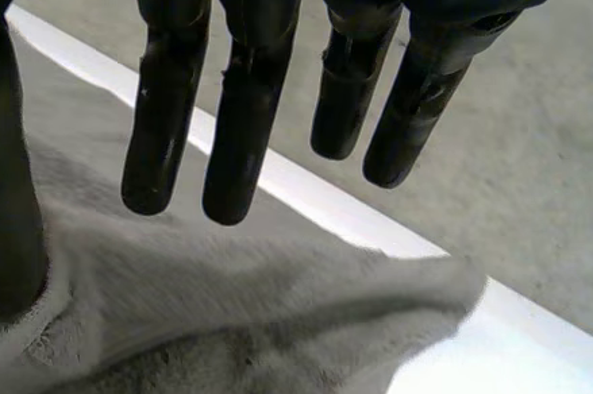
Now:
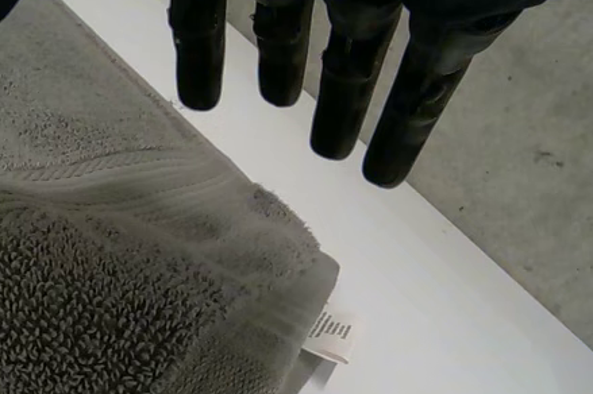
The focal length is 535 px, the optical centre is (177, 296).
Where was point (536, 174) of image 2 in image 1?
out of view
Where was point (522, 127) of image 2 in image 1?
[585, 199]
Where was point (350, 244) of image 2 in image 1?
[478, 371]
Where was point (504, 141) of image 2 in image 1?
[569, 214]
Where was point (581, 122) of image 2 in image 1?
out of view
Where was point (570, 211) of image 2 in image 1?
out of view
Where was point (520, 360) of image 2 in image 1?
out of view
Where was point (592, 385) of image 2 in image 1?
out of view
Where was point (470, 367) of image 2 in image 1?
out of view
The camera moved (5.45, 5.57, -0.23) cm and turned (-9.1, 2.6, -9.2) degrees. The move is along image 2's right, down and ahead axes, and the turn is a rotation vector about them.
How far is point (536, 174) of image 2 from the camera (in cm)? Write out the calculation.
In image 1: out of view, so can't triangulate
Depth ~ 54.7 cm
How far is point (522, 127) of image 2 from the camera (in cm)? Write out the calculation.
In image 1: (585, 199)
Lens distortion: small
Corrected for the turn = (585, 199) rotated by (9.1, -2.6, 9.2) degrees = (577, 179)
Disparity in x = 577 - 522 = 55 px
Pixels from centre = 577 - 177 = 400 px
Depth = (focal length * move right - pixels from centre * move ahead) / disparity = (535 * 5.45 - 400 * (-0.23)) / 55 = (2915.75 - (-92)) / 55 = 3007.75 / 55 = 54.7 cm
